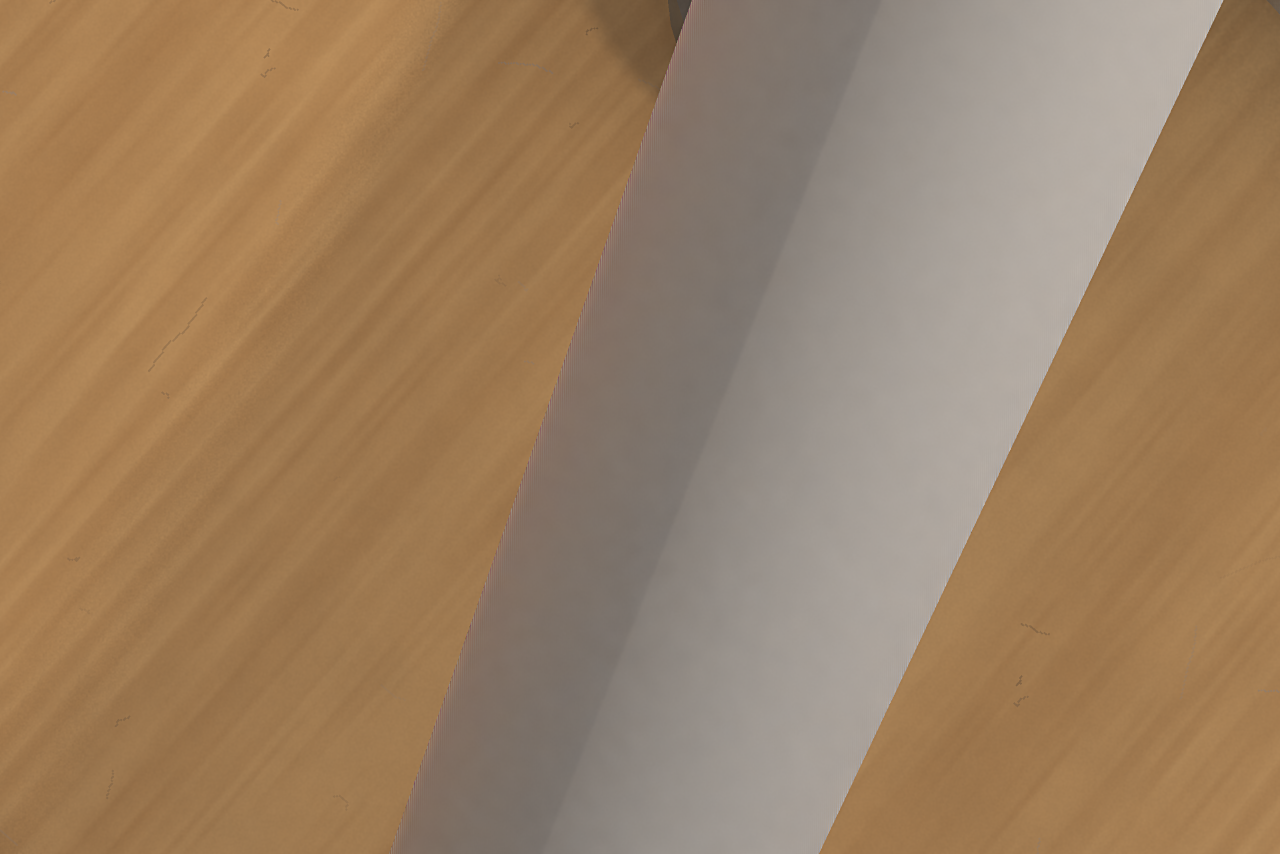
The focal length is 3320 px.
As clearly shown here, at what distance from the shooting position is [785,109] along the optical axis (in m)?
0.398

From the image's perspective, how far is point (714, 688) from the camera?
0.447 meters

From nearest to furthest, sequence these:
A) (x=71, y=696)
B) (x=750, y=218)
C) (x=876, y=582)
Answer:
(x=750, y=218)
(x=876, y=582)
(x=71, y=696)

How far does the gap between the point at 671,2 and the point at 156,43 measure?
0.117m

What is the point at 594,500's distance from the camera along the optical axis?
0.442 metres

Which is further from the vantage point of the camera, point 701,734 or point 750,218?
point 701,734

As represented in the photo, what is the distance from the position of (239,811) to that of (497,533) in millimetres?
82

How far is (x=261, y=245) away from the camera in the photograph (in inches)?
29.09

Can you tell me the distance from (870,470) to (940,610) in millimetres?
305

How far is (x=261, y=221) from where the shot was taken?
0.740m

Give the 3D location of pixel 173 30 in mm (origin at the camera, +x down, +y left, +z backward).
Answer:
(-89, 105, -748)

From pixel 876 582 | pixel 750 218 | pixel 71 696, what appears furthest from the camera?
pixel 71 696

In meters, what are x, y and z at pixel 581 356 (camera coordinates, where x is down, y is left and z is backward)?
(-0.009, 0.008, -0.443)

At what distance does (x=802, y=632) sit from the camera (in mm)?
443

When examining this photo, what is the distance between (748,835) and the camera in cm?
46.8

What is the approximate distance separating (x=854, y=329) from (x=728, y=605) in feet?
0.159

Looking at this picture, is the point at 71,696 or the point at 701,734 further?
the point at 71,696

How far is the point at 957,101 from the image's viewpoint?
1.272 feet

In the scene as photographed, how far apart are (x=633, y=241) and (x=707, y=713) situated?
0.067 m

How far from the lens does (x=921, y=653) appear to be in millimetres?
724

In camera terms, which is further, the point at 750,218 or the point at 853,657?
the point at 853,657

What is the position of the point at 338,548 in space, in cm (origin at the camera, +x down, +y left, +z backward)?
(2.7, 6.6, -72.7)

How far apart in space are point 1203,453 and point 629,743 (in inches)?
12.00
